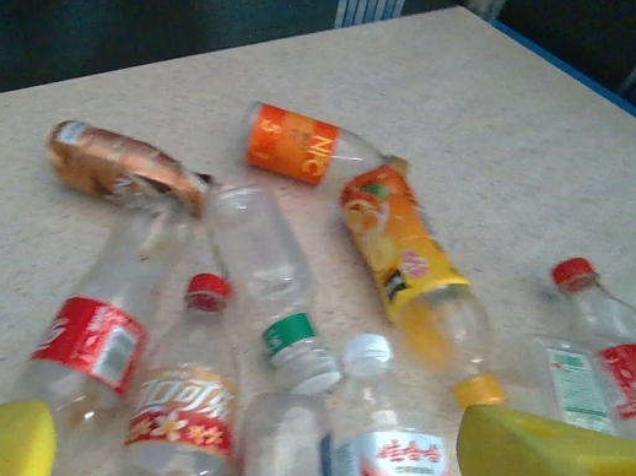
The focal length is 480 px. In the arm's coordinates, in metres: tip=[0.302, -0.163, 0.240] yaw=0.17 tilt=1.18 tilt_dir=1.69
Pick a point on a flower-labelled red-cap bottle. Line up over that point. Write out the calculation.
Flower-labelled red-cap bottle: pixel (177, 416)
Going straight down, the gripper lands: below the image
Error right in the image ≈ -0.023 m
Error up in the image ≈ 0.066 m
Image right, in the arm's axes = (cos(yaw), sin(yaw)) = (cos(0.17), sin(0.17)) = (0.986, 0.169)
Image up, in the arm's axes = (-sin(yaw), cos(yaw)) = (-0.169, 0.986)
Move = error right × image right + error up × image up = -0.023 × (0.986, 0.169) + 0.066 × (-0.169, 0.986) = (-0.034, 0.061) m
Goal = tip + move = (0.302, -0.163) + (-0.034, 0.061) = (0.268, -0.102) m
Distance to move = √((-0.034)² + 0.061²) = 0.070 m
Lined up already (within 0.02 m)? 0.070 ≥ 0.02, so no
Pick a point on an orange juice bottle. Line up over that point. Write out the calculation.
Orange juice bottle: pixel (404, 259)
Going straight down, the gripper lands: below the image
Error right in the image ≈ 0.129 m
Error up in the image ≈ 0.192 m
Image right, in the arm's axes = (cos(yaw), sin(yaw)) = (cos(0.17), sin(0.17)) = (0.986, 0.169)
Image up, in the arm's axes = (-sin(yaw), cos(yaw)) = (-0.169, 0.986)
Move = error right × image right + error up × image up = 0.129 × (0.986, 0.169) + 0.192 × (-0.169, 0.986) = (0.095, 0.211) m
Goal = tip + move = (0.302, -0.163) + (0.095, 0.211) = (0.397, 0.048) m
Distance to move = √(0.095² + 0.211²) = 0.231 m
Lined up already (within 0.02 m)? 0.231 ≥ 0.02, so no
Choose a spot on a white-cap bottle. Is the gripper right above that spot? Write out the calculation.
White-cap bottle: pixel (386, 463)
Going straight down, the gripper lands: below the image
Error right in the image ≈ 0.089 m
Error up in the image ≈ 0.046 m
Image right, in the arm's axes = (cos(yaw), sin(yaw)) = (cos(0.17), sin(0.17)) = (0.986, 0.169)
Image up, in the arm's axes = (-sin(yaw), cos(yaw)) = (-0.169, 0.986)
Move = error right × image right + error up × image up = 0.089 × (0.986, 0.169) + 0.046 × (-0.169, 0.986) = (0.080, 0.060) m
Goal = tip + move = (0.302, -0.163) + (0.080, 0.060) = (0.382, -0.103) m
Distance to move = √(0.080² + 0.060²) = 0.100 m
Lined up (within 0.02 m)? 0.100 ≥ 0.02, so no
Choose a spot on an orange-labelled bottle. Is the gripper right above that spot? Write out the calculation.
Orange-labelled bottle: pixel (300, 147)
Going straight down, the gripper lands: below the image
Error right in the image ≈ 0.059 m
Error up in the image ≈ 0.317 m
Image right, in the arm's axes = (cos(yaw), sin(yaw)) = (cos(0.17), sin(0.17)) = (0.986, 0.169)
Image up, in the arm's axes = (-sin(yaw), cos(yaw)) = (-0.169, 0.986)
Move = error right × image right + error up × image up = 0.059 × (0.986, 0.169) + 0.317 × (-0.169, 0.986) = (0.005, 0.323) m
Goal = tip + move = (0.302, -0.163) + (0.005, 0.323) = (0.307, 0.160) m
Distance to move = √(0.005² + 0.323²) = 0.323 m
Lined up (within 0.02 m)? 0.323 ≥ 0.02, so no
